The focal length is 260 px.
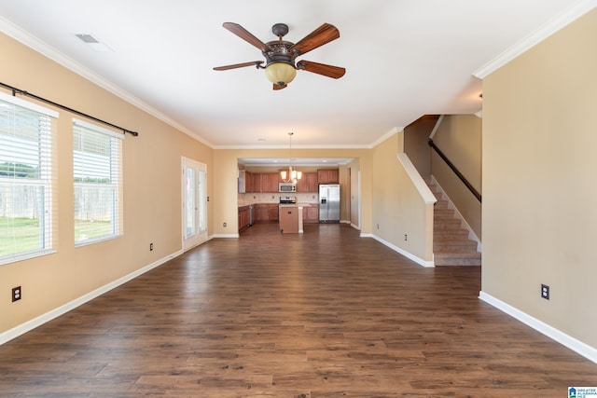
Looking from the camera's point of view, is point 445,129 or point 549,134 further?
point 445,129

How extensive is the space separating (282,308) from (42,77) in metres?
3.23

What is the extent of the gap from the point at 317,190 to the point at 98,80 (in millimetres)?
8512

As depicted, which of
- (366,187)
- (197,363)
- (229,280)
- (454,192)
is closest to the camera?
(197,363)

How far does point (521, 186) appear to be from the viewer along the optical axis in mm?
2457

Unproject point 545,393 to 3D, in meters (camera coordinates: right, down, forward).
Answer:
(1.48, 1.17, 1.57)

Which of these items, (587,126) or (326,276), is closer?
(587,126)

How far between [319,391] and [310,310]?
44.2 inches

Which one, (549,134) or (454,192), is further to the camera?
(454,192)

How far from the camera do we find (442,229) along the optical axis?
513 cm

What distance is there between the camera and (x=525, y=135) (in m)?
2.42

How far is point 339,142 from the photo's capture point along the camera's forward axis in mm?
6898

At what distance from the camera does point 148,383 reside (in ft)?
5.46

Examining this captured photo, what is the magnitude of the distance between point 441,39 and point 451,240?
3.68 metres

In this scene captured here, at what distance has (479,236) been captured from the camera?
15.7 ft

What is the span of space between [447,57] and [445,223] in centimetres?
351

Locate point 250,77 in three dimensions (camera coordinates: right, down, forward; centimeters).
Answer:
(-56, -141, 305)

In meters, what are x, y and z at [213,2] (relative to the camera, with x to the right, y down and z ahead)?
(-0.62, -1.42, 1.89)

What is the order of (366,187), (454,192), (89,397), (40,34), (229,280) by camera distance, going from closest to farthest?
1. (89,397)
2. (40,34)
3. (229,280)
4. (454,192)
5. (366,187)

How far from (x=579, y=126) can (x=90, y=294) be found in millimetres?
4884

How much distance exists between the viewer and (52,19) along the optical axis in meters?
2.06

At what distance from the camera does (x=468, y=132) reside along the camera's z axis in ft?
16.8

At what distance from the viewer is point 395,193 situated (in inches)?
223
